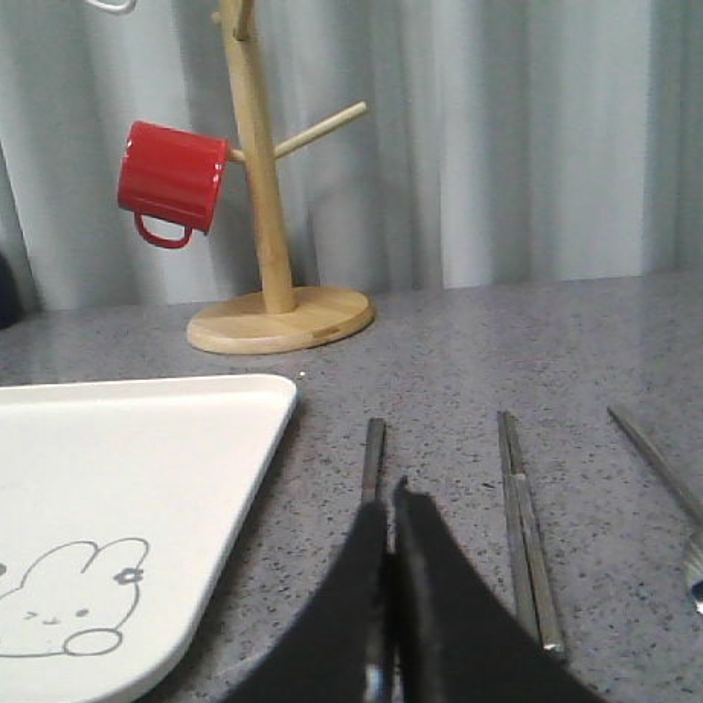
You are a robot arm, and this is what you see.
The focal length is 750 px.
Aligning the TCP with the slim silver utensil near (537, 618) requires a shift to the right.
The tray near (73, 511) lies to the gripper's left.
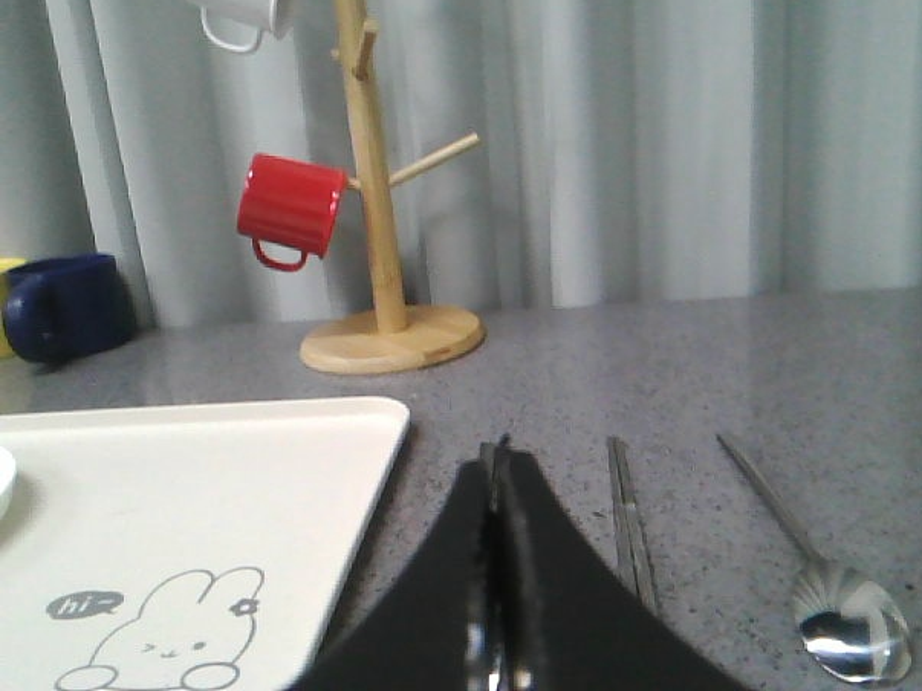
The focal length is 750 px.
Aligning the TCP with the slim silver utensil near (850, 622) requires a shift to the right.
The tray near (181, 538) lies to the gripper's left.
